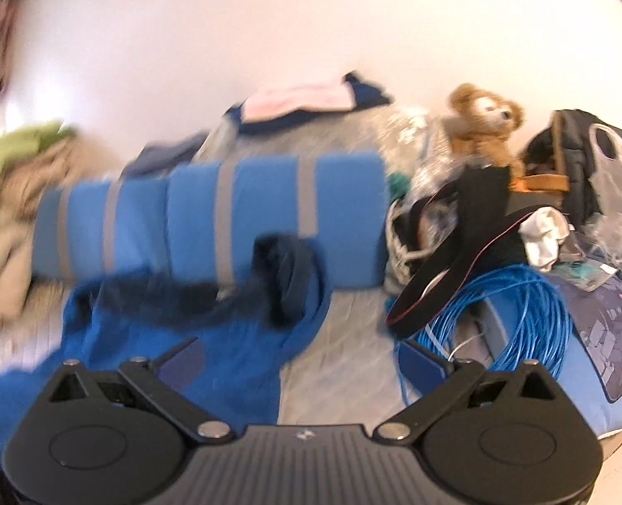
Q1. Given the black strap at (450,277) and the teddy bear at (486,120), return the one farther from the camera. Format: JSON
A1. {"estimate": "teddy bear"}

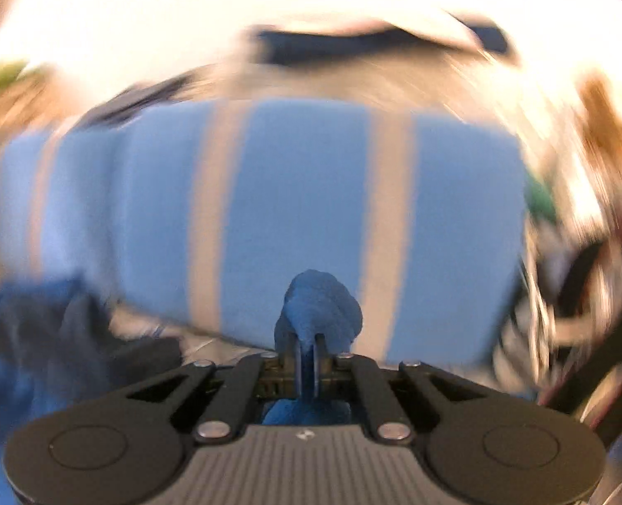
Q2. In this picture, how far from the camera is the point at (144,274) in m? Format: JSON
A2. {"estimate_m": 0.433}

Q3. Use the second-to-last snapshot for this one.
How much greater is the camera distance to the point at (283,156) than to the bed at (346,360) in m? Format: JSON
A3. {"estimate_m": 0.249}

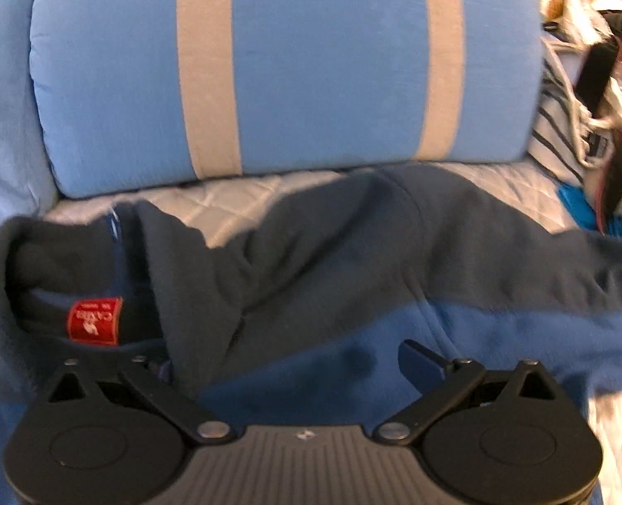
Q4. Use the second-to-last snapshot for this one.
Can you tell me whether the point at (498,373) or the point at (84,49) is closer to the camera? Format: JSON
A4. {"estimate": "point at (498,373)"}

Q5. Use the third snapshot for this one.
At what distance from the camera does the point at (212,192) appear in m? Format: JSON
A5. {"estimate_m": 0.283}

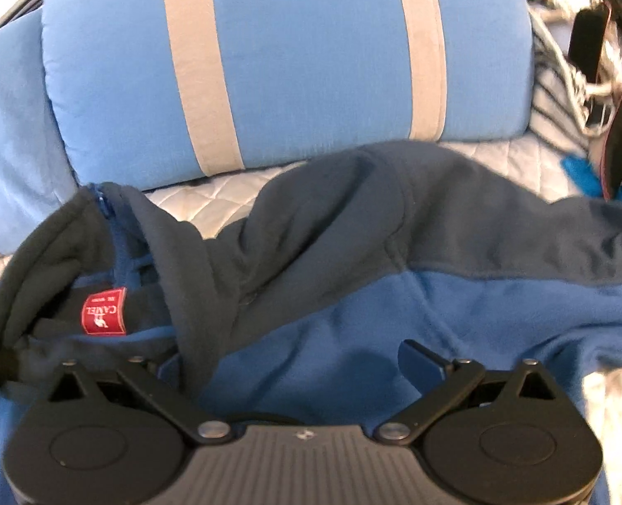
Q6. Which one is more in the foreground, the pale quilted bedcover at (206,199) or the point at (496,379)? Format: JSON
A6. {"estimate": "point at (496,379)"}

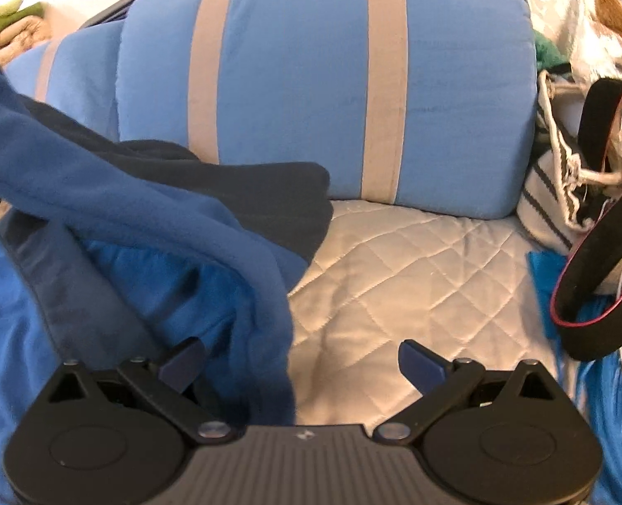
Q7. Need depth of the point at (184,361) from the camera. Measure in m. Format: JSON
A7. {"estimate_m": 0.110}

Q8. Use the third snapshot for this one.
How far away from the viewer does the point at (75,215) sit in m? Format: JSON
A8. {"estimate_m": 0.256}

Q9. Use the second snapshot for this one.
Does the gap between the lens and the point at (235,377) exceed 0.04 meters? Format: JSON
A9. {"estimate": true}

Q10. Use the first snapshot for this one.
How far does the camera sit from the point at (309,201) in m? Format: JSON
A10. {"estimate_m": 0.774}

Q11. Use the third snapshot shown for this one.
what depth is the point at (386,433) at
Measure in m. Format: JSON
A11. {"estimate_m": 0.055}

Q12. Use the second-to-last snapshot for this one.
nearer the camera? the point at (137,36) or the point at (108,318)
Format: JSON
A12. {"estimate": "point at (108,318)"}

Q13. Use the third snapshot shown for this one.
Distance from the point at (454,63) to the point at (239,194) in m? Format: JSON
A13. {"estimate_m": 0.262}

